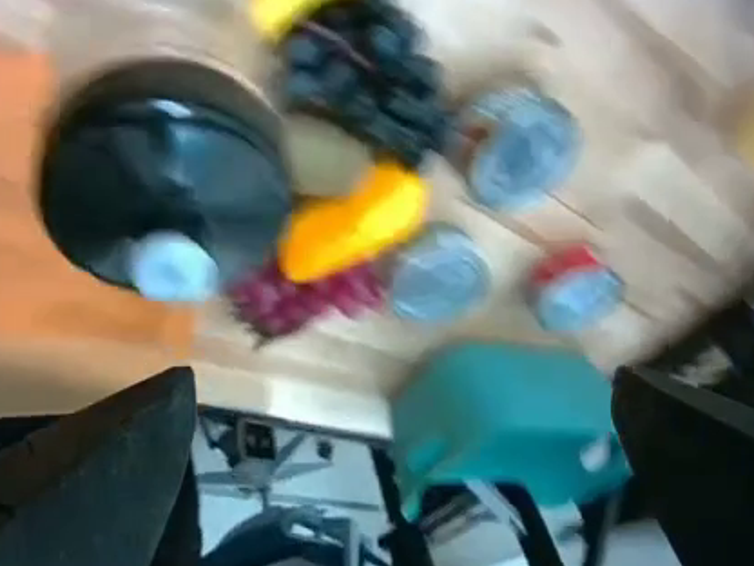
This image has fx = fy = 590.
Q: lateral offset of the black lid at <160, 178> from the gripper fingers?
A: 5.6 cm left
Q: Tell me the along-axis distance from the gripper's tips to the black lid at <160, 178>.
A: About 4.1 cm
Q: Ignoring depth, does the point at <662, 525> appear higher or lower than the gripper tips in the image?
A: Lower
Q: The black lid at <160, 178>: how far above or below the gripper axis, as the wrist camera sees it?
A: 3.2 cm up
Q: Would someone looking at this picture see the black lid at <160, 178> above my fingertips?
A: Yes
